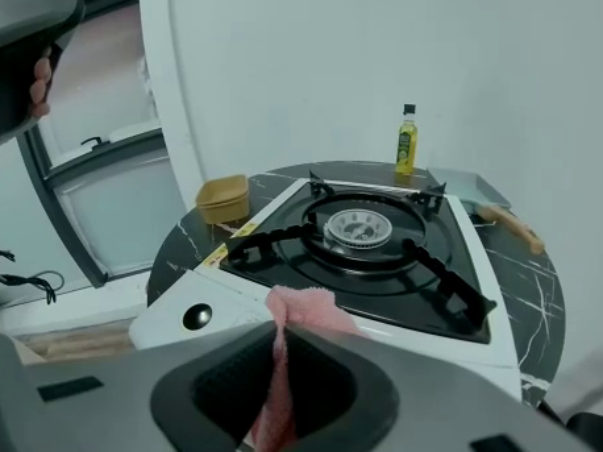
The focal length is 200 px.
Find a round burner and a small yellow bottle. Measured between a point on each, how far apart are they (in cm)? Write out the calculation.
Round burner: at (357, 228), depth ~ 21.5 cm
Small yellow bottle: at (407, 144), depth ~ 51.8 cm
Offset in the image plane ~ 38.0 cm
Depth offset = 51.8 - 21.5 = 30.3 cm
Straight-line distance = sqrt(offset in the image plane**2 + depth offset**2) = sqrt(38.0**2 + 30.3**2) = 48.6 cm
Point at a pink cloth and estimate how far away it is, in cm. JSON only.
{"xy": [312, 307], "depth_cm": 11.1}
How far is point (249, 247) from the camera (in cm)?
17.6
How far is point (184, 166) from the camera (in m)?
0.784
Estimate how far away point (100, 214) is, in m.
0.998
